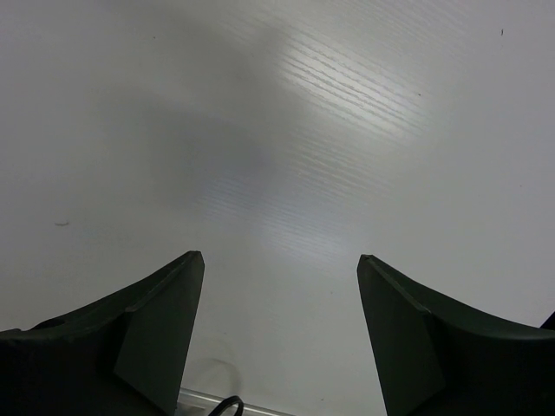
Camera distance of the point at <425, 142>?
Options: 251 mm | 655 mm | 406 mm
251 mm

Straight-line distance, the point at <293, 313> to the point at <539, 123>?
Options: 131 mm | 247 mm
247 mm

Could you check if the point at <539, 123> is closer to the camera than 500 mm?
Options: No | Yes
Yes

What's the camera's distance to the point at <371, 165>?
Options: 141 mm | 256 mm
256 mm

